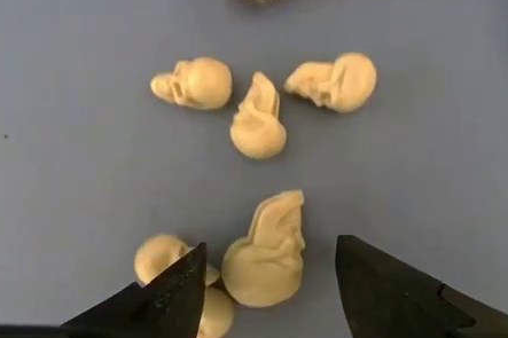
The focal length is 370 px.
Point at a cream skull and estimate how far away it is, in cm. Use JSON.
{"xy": [195, 87], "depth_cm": 10.8}
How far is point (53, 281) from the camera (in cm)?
12.4
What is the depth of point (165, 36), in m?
0.121
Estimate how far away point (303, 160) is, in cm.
11.4
